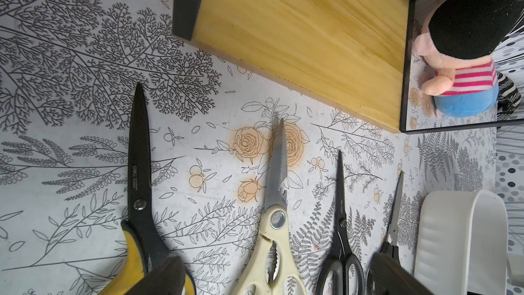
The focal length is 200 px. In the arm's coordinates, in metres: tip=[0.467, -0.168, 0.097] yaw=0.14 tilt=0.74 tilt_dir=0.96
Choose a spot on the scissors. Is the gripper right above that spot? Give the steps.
Scissors: at (274, 232)
Spot straight below the gripper: (220, 219)
Gap right in the image ≈ 0.044 m
Gap up in the image ≈ -0.014 m
Image right, in the arm's axes = (cos(yaw), sin(yaw)) = (cos(0.14), sin(0.14)) = (0.990, 0.140)
Image up, in the arm's axes = (-sin(yaw), cos(yaw)) = (-0.140, 0.990)
Move = gap right * image right + gap up * image up = 0.044 * (0.990, 0.140) + (-0.014) * (-0.140, 0.990) = (0.046, -0.008) m
Goal = tip + move = (0.467, -0.168) + (0.046, -0.008) = (0.513, -0.176) m
Length of the move = sqrt(0.046^2 + (-0.008)^2) = 0.047 m
Lined up (within 0.02 m)? 0.047 >= 0.02, so no
